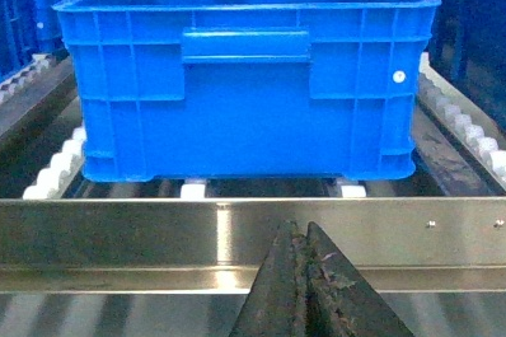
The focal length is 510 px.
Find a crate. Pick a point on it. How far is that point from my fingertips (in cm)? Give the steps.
Where the fingertips would meet: pixel (288, 260), depth ≈ 10.1 cm
Crate: pixel (267, 68), depth ≈ 41.7 cm
Forward = object depth - fingertip depth = 41.7 - 10.1 = 31.6 cm
Right of the fingertips ≈ 1.1 cm
Down from the fingertips ≈ -8.6 cm
Distance = √(forward² + right² + down²) = √(31.6² + 1.1² + (-8.6)²) = 32.8 cm
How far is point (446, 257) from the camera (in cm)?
42.7
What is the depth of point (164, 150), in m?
0.45
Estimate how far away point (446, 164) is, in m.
0.47
